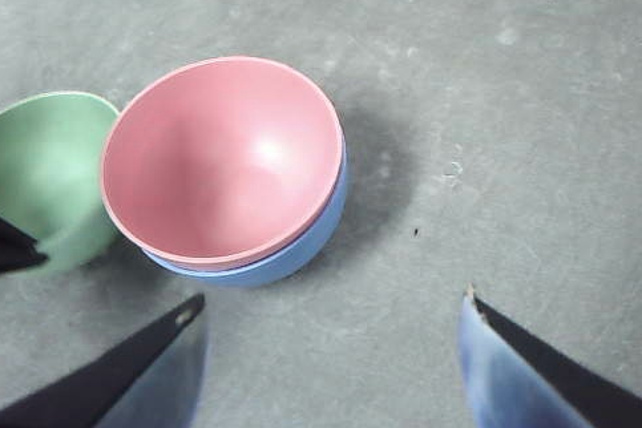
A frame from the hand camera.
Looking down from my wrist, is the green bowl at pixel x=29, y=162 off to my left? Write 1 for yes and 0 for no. 1
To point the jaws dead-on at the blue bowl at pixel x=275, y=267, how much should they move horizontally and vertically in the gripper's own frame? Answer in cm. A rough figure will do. left: 3 cm; down: 10 cm
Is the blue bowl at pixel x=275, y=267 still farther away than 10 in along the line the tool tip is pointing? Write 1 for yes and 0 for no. 0
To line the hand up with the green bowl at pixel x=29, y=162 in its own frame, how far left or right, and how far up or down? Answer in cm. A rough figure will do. left: 23 cm; down: 7 cm
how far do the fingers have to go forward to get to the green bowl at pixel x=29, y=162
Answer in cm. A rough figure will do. 33 cm
